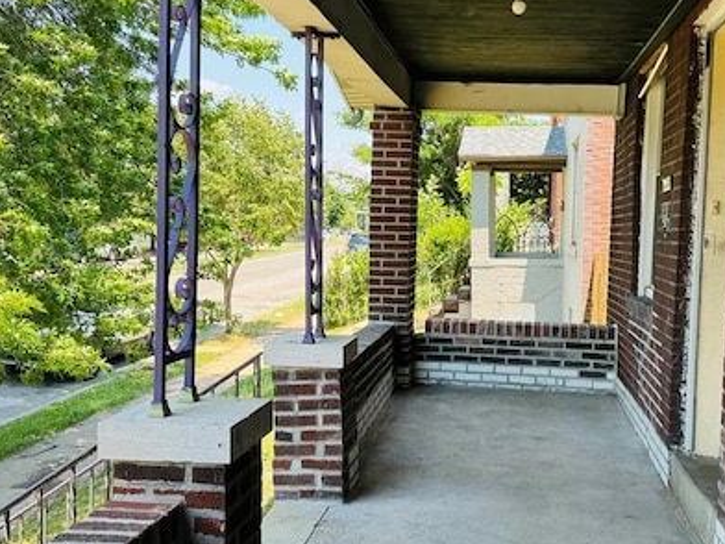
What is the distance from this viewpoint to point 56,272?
822cm

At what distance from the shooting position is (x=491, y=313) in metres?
12.1

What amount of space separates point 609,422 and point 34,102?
6.25 metres

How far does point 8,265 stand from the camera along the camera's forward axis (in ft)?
25.2

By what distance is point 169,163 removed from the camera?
7.26 feet

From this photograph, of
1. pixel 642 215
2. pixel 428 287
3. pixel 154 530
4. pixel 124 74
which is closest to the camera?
pixel 154 530

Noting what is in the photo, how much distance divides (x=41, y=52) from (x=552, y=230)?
40.9 ft

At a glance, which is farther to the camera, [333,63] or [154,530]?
[333,63]

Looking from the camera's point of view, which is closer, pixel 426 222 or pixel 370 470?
pixel 370 470

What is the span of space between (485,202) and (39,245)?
674 cm

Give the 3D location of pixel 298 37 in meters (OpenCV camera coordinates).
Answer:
(-0.33, -1.22, 4.08)

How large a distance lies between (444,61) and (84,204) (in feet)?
13.9

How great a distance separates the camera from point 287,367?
3.96 meters

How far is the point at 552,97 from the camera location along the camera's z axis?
261 inches

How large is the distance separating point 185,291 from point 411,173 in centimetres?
439

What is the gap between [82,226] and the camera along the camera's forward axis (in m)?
8.37

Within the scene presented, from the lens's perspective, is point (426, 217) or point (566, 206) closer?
point (566, 206)

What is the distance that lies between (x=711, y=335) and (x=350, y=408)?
77.9 inches

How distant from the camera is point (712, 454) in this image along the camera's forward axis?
3.98 meters

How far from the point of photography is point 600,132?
8.95m

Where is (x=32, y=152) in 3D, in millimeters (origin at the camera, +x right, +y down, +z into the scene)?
(-3401, -1231, 8240)

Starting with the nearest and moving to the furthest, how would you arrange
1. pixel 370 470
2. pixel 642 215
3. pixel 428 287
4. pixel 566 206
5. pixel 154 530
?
pixel 154 530, pixel 370 470, pixel 642 215, pixel 566 206, pixel 428 287

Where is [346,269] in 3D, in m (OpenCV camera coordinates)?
(-0.34, -0.06, 17.32)
